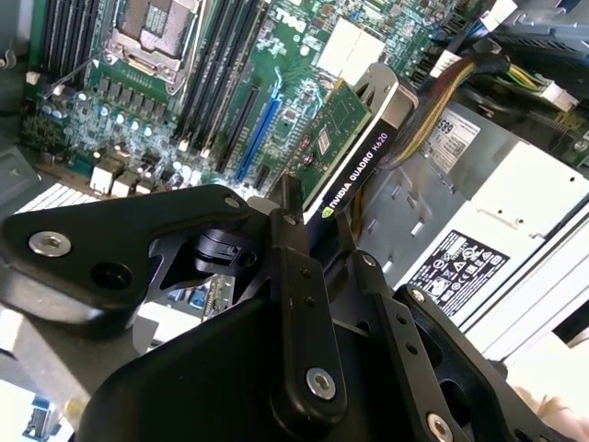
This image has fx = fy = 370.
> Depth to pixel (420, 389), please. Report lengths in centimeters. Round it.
About 7 cm.
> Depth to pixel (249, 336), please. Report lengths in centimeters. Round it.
About 7 cm.
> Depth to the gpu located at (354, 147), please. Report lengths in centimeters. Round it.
About 12 cm.
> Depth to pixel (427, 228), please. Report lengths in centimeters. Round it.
About 25 cm.
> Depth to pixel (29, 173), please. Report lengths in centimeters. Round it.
About 31 cm.
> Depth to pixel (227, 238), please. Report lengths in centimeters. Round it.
About 11 cm.
